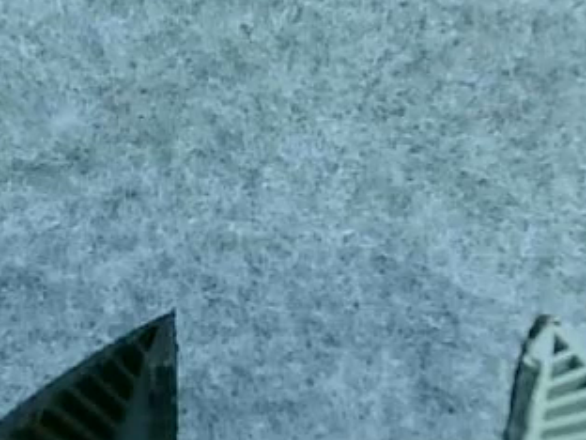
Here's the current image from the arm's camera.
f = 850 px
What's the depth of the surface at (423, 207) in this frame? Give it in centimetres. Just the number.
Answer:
13.7
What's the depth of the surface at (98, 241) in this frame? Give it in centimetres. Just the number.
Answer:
13.3
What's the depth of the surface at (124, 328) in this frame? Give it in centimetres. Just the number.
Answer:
13.3
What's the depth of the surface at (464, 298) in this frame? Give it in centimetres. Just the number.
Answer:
13.6
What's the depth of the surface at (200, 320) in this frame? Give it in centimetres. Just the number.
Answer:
13.3
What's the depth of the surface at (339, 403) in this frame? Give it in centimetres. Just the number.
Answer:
13.4
